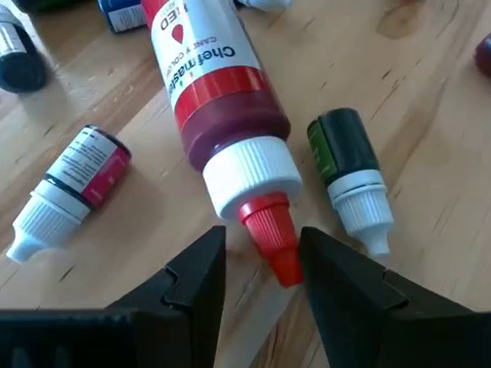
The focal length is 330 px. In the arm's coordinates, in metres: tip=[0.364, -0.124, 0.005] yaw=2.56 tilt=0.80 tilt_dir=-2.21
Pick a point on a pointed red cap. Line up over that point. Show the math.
Pointed red cap: at (273, 230)
Where the gripper would land: (269, 244)
Error right in the picture: about -0.001 m
Error up in the picture: about -0.001 m
Picture right, in the arm's axes = (cos(yaw), sin(yaw)) = (cos(2.56), sin(2.56)) = (-0.836, 0.549)
Picture up, in the arm's axes = (-sin(yaw), cos(yaw)) = (-0.549, -0.836)
Move = error right * picture right + error up * picture up = -0.001 * (-0.836, 0.549) + (-0.001) * (-0.549, -0.836) = (0.001, 0.000) m
New position = tip + move = (0.364, -0.124) + (0.001, 0.000) = (0.365, -0.124) m
Length of the move = sqrt(0.001^2 + 0.000^2) = 0.001 m
Lined up before the move (within 0.02 m)? 0.001 < 0.02, so yes
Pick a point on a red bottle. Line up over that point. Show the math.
Red bottle: at (215, 92)
Where the gripper would land: (269, 244)
Error right in the picture: about -0.019 m
Error up in the picture: about 0.038 m
Picture right, in the arm's axes = (cos(yaw), sin(yaw)) = (cos(2.56), sin(2.56)) = (-0.836, 0.549)
Picture up, in the arm's axes = (-sin(yaw), cos(yaw)) = (-0.549, -0.836)
Move = error right * picture right + error up * picture up = -0.019 * (-0.836, 0.549) + 0.038 * (-0.549, -0.836) = (-0.005, -0.042) m
New position = tip + move = (0.364, -0.124) + (-0.005, -0.042) = (0.359, -0.166) m
Length of the move = sqrt((-0.005)^2 + (-0.042)^2) = 0.042 m
Lined up before the move (within 0.02 m)? 0.042 >= 0.02, so no
